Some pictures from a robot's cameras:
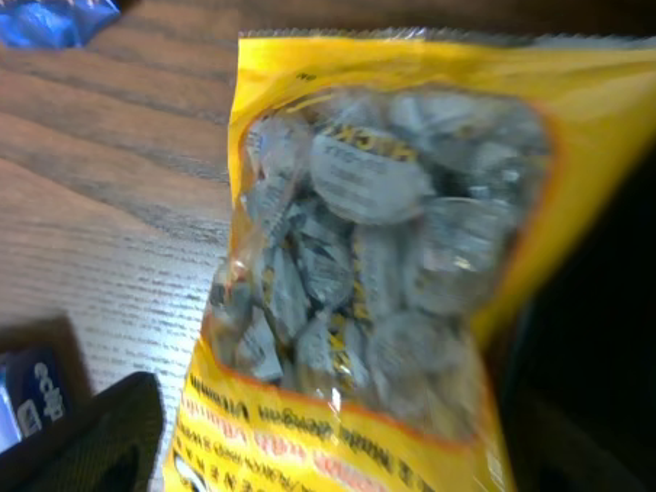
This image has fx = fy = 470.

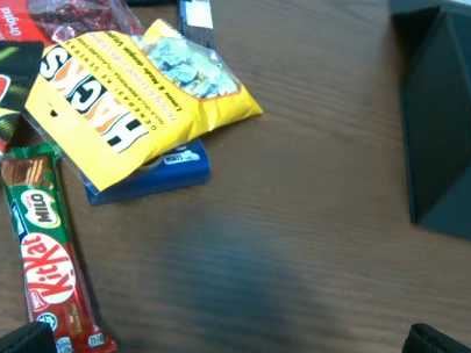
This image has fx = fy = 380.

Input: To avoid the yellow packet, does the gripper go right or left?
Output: right
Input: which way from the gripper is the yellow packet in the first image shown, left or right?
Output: right
